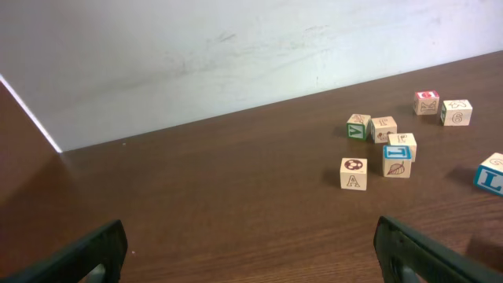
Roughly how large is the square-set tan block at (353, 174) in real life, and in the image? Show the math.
Actual size ≈ 3.9 cm
Opposite edges: (353, 158), (353, 189)
Size in pixels = 189 − 158 = 31 px
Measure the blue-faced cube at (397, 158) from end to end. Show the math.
Actual size ≈ 4.0 cm
Opposite edges: (397, 145), (397, 177)
Size in pixels = 177 − 145 = 32 px
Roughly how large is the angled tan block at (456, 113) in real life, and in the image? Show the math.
Actual size ≈ 3.8 cm
Opposite edges: (456, 100), (456, 125)
Size in pixels = 125 − 100 = 25 px
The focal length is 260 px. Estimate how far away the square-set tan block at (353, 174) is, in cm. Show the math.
Distance from the camera = focal length × actual size ÷ size in pixels = 260 × 3.9 ÷ 31 = 32.7 cm
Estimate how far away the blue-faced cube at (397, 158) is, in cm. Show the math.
Distance from the camera = focal length × actual size ÷ size in pixels = 260 × 4.0 ÷ 32 = 32.5 cm
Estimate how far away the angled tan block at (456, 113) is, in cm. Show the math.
Distance from the camera = focal length × actual size ÷ size in pixels = 260 × 3.8 ÷ 25 = 39.5 cm
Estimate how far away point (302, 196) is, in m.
0.340
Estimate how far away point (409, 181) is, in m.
0.318
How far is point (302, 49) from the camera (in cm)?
56.7
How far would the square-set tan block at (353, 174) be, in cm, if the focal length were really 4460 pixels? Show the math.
Distance from the camera = focal length × actual size ÷ size in pixels = 4460 × 3.9 ÷ 31 = 561.1 cm
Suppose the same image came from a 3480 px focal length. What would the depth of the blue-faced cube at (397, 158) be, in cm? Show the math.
Distance from the camera = focal length × actual size ÷ size in pixels = 3480 × 4.0 ÷ 32 = 435.0 cm
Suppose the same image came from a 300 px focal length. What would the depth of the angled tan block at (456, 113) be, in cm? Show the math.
Distance from the camera = focal length × actual size ÷ size in pixels = 300 × 3.8 ÷ 25 = 45.6 cm
